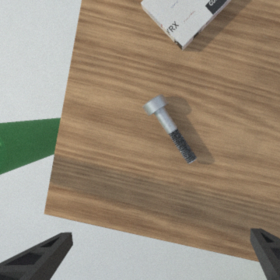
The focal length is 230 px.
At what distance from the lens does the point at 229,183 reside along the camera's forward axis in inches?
15.16

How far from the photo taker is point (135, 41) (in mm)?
379

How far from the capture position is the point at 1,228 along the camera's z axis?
54.55 inches

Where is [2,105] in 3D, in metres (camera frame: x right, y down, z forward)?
(-0.654, -0.170, 1.286)

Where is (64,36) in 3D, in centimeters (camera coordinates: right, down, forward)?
(-34.5, -48.8, 118.7)

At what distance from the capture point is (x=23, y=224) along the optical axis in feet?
4.472

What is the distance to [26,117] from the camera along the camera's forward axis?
50.17 inches

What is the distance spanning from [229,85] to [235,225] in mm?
244

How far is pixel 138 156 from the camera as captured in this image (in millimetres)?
405

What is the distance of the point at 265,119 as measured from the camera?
36.0 centimetres

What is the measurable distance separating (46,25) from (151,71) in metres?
1.020

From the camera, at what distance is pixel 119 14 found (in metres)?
0.378

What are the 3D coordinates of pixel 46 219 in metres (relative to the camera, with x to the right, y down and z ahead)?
(-0.476, 0.420, 1.339)

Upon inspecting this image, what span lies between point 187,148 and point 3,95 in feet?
3.899

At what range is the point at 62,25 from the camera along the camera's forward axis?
3.874 feet
